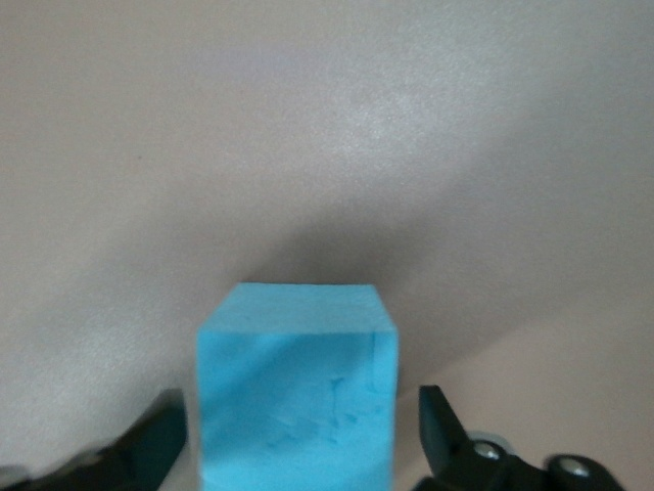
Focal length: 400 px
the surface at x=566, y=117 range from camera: 162mm.
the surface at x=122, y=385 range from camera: 179mm.
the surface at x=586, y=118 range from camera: 162mm.
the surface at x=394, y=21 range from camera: 158mm.
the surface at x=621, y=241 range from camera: 169mm.
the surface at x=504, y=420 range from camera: 181mm.
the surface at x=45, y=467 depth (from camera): 185mm.
